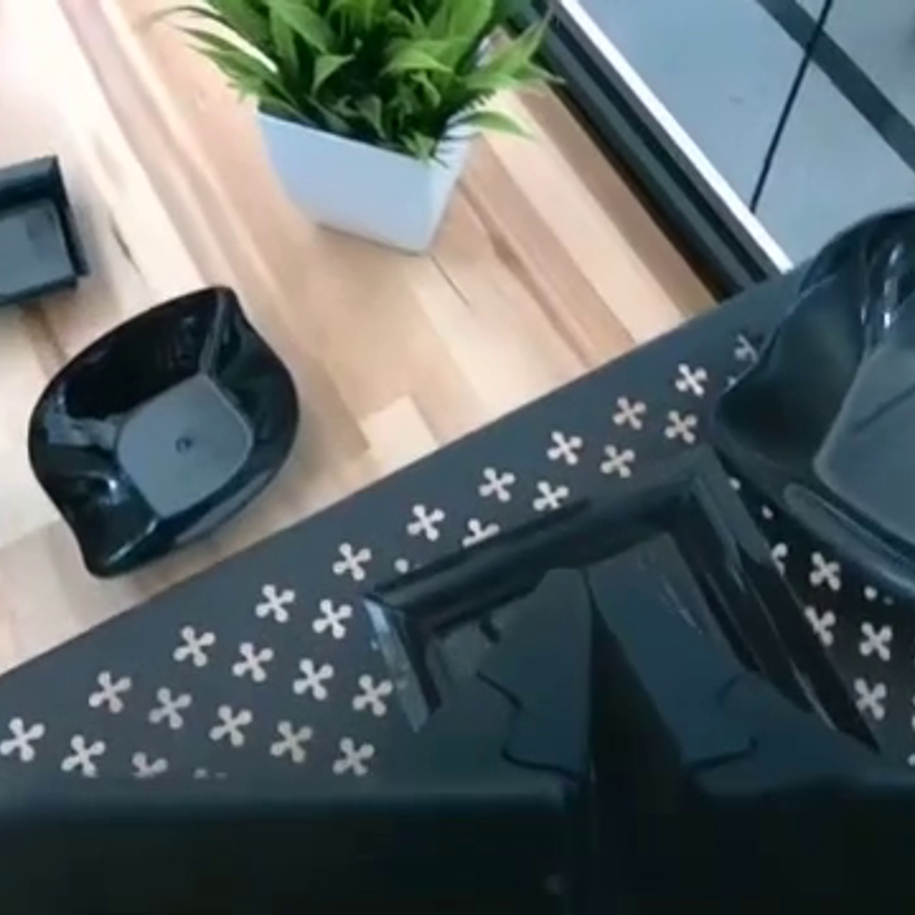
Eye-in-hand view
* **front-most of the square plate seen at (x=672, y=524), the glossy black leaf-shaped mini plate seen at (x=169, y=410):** square plate
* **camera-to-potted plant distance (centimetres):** 25.0
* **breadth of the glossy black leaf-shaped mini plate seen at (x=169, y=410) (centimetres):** 8.9
